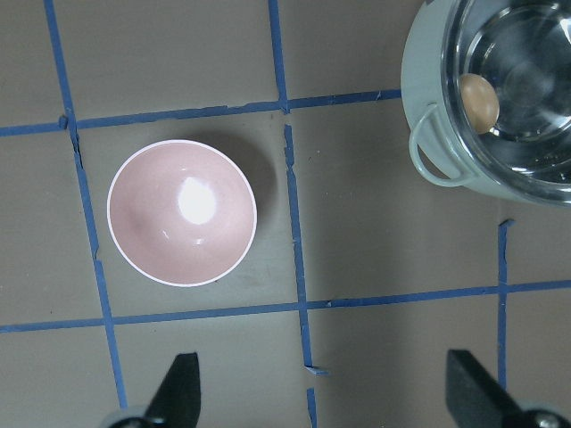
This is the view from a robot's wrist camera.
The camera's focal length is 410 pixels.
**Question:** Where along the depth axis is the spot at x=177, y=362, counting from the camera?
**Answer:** 13.9 cm.

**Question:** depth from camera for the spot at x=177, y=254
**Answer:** 46.5 cm.

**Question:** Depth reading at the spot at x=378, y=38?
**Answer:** 44.0 cm.

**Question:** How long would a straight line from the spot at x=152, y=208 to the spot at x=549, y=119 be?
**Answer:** 42.9 cm.

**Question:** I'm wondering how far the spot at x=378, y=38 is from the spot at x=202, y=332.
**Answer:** 39.5 cm.

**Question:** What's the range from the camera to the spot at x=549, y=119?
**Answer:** 41.7 cm.

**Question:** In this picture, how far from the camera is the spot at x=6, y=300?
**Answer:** 50.5 cm.

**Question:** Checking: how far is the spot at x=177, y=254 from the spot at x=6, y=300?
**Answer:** 23.1 cm.

